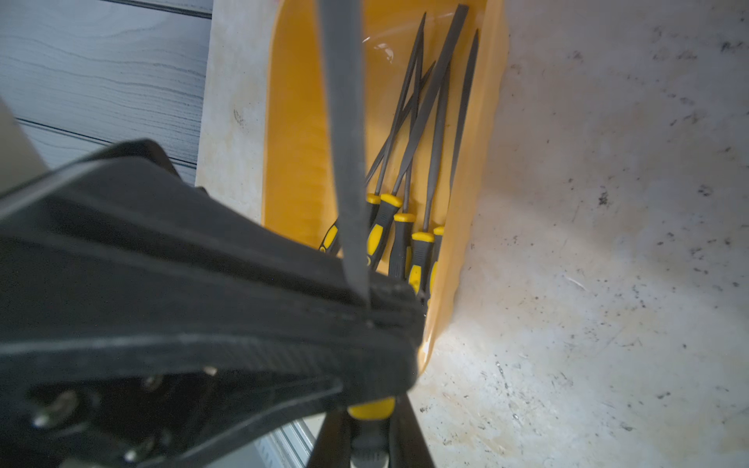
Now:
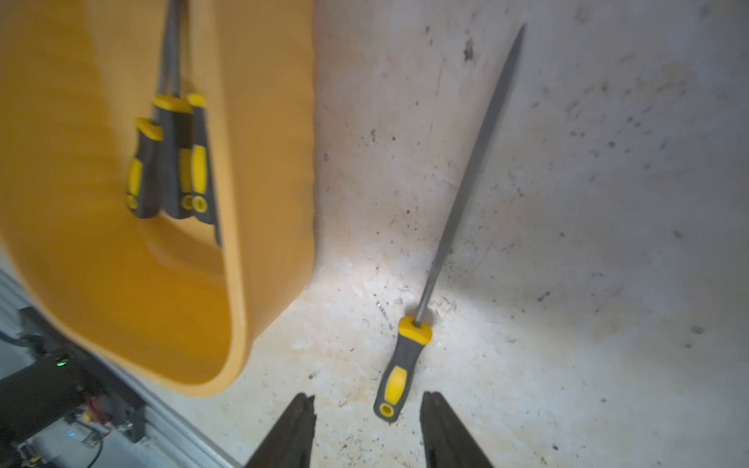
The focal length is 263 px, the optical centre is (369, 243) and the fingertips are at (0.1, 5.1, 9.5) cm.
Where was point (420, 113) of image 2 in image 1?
[557, 232]
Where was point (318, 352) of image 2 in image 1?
[433, 390]
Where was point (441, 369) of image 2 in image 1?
[550, 435]
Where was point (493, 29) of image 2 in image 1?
[626, 188]
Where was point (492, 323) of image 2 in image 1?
[608, 406]
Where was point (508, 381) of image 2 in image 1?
[620, 466]
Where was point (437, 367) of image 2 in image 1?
[547, 433]
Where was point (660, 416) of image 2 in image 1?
out of view
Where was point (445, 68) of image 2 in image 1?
[582, 206]
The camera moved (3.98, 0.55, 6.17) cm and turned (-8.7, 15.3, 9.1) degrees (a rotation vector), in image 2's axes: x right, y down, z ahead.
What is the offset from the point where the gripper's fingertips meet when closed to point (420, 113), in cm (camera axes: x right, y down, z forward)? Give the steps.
Same point in image 1: (557, 232)
Lens distortion: small, but non-square pixels can throw off triangulation
Depth ~ 10.9 cm
Right of the camera ~ 2.1 cm
Down from the camera ~ -5.0 cm
From the fingertips = (right, down, depth) - fingertips = (2.1, -5.0, 10.9) - (0.1, 5.1, 9.5) = (2.0, -10.1, 1.4) cm
Between the fingers? no
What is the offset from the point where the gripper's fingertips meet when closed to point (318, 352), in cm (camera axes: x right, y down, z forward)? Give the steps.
Same point in image 1: (433, 390)
Lens distortion: small
With the camera's turn undone = (433, 390) rotated by (8.7, -15.3, -9.1) degrees = (377, 332)
Disparity in x = 377 - 318 = 59 px
Pixels from centre = 377 - 369 = 8 px
Depth = (focal length * move right - pixels from centre * move ahead) / disparity = (263 * 3.98 - 8 * 6.17) / 59 = (1046.74 - 49.36) / 59 = 997.38 / 59 = 16.9 cm
Right of the camera ~ -3.3 cm
Down from the camera ~ 6.5 cm
From the fingertips = (right, down, depth) - fingertips = (-3.3, 6.5, 16.9) - (0.1, 5.1, 9.5) = (-3.4, 1.4, 7.4) cm
Between the fingers? no
